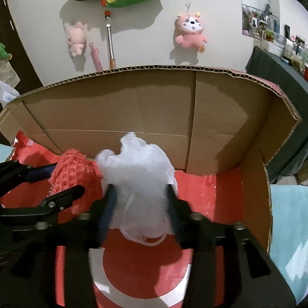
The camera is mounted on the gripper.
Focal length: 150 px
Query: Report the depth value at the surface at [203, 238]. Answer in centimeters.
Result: About 6.3 cm.
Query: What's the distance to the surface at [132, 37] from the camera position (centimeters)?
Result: About 70.1 cm from the camera.
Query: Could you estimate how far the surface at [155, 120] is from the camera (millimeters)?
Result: About 129 mm.
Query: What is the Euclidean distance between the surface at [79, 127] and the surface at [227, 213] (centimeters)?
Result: Roughly 20.3 cm.
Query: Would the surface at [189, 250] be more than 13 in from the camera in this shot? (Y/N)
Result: N
